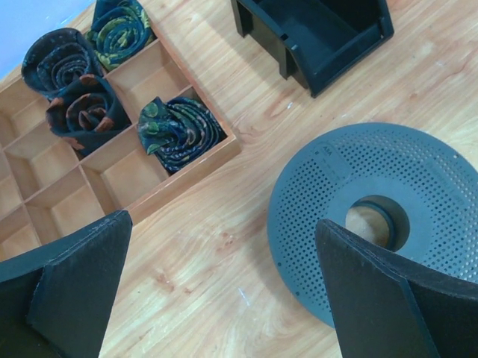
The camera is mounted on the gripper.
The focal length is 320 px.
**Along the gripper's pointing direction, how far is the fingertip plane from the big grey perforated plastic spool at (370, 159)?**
about 5.2 in

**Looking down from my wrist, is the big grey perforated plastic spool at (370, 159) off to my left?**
no

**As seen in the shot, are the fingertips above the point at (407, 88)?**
no

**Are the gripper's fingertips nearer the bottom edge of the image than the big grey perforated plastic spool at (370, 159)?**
yes

